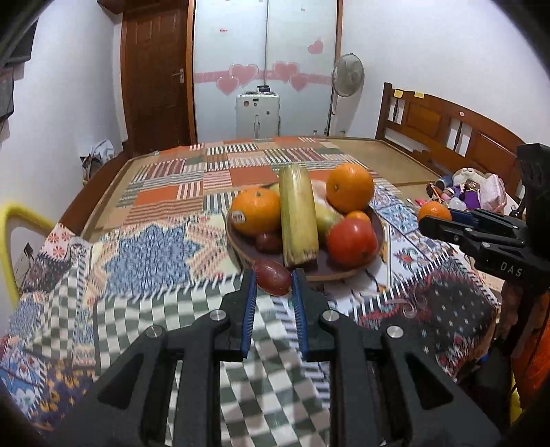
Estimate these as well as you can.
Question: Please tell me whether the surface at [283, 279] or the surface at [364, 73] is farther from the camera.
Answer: surface at [364, 73]

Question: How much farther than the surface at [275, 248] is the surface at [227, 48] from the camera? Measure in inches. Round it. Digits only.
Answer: 48

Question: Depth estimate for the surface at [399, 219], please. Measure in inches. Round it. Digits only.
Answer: 12

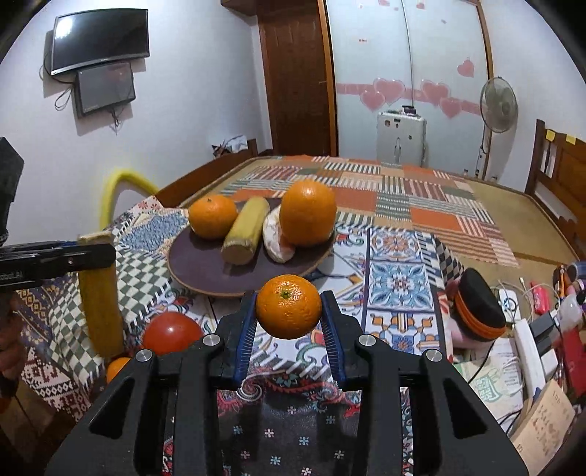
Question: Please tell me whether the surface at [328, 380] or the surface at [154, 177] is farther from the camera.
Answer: surface at [154, 177]

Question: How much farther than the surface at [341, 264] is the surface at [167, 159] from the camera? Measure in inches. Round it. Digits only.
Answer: 47

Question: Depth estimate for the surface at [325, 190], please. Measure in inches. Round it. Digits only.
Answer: 8

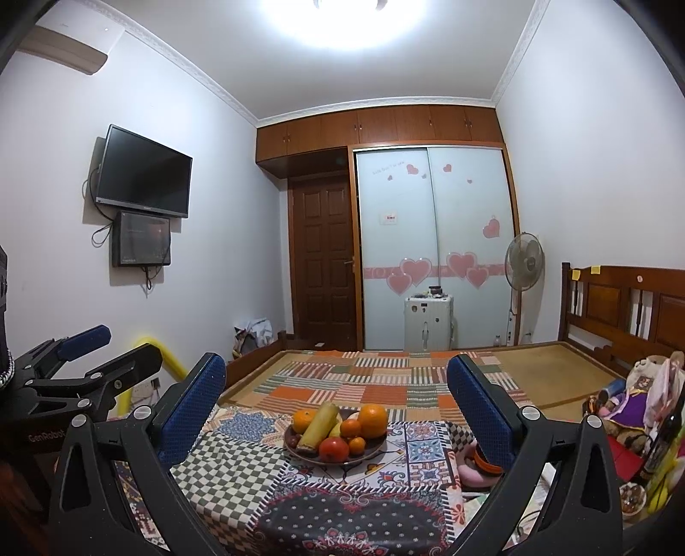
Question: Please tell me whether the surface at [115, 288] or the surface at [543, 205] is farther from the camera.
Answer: surface at [543, 205]

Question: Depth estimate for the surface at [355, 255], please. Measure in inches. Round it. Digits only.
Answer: 92

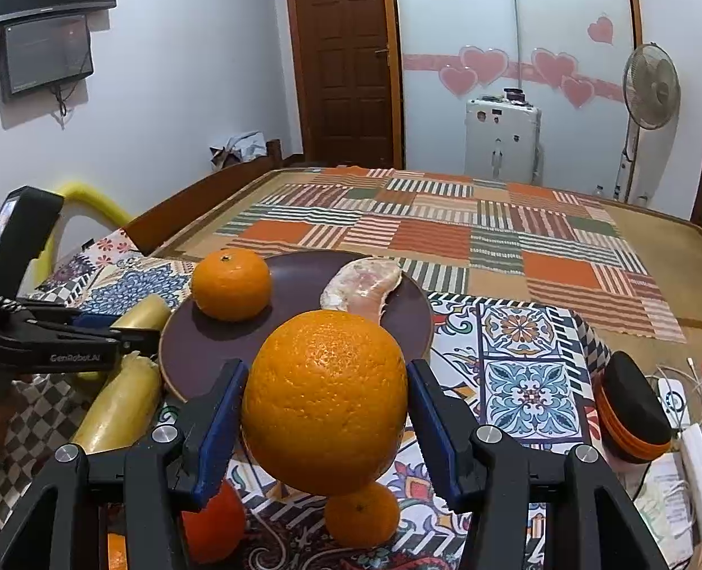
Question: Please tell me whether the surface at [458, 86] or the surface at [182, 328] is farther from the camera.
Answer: surface at [458, 86]

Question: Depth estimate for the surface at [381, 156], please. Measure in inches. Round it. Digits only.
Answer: 104

